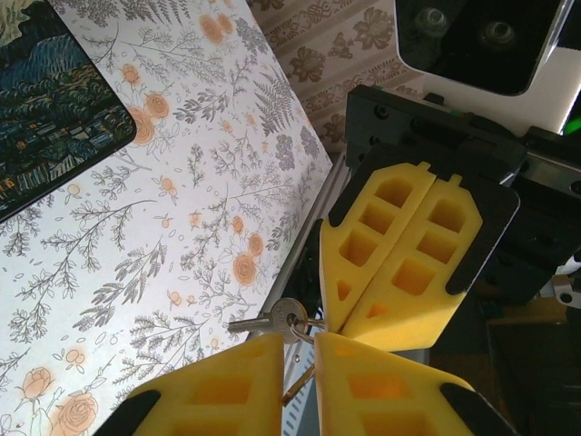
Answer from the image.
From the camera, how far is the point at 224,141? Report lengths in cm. Measured from the camera, the point at 224,141 is 45.8 centimeters away.
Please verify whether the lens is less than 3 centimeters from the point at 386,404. No
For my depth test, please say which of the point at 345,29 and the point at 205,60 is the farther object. Depth comparison of the point at 345,29 and the point at 205,60: the farther is the point at 345,29.
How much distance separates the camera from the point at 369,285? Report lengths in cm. The range from the camera to the point at 369,285 is 11.0 centimeters.
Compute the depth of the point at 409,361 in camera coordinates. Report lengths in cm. The camera sees the point at 409,361 at a depth of 7.1 centimeters.
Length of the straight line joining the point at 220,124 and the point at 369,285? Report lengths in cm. In the real scene, the point at 220,124 and the point at 369,285 are separated by 39.5 centimeters, point to point.
